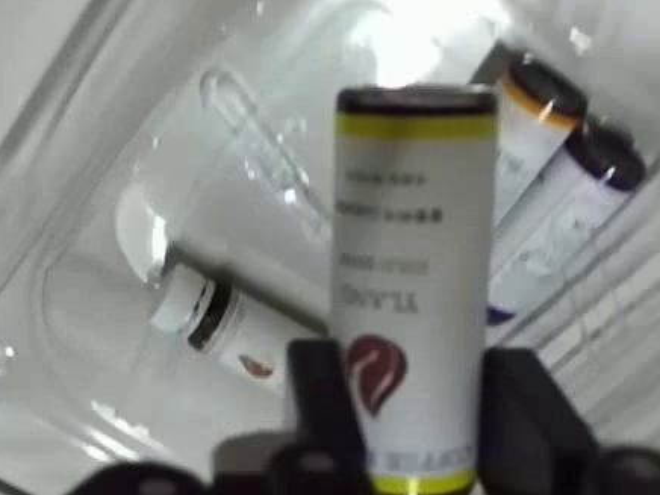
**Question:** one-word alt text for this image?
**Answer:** Bottles

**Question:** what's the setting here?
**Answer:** It's the inside of a clear, shiny plastic or glass container.

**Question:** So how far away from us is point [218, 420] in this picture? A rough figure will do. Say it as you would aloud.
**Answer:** Forty-one centimetres

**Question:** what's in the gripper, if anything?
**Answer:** a white tube-shaped item with yellow bands

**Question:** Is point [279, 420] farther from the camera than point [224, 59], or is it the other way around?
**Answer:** Point [279, 420]

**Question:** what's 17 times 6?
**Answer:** 17 times 6 is 102.

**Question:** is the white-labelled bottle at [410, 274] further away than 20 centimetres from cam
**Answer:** No

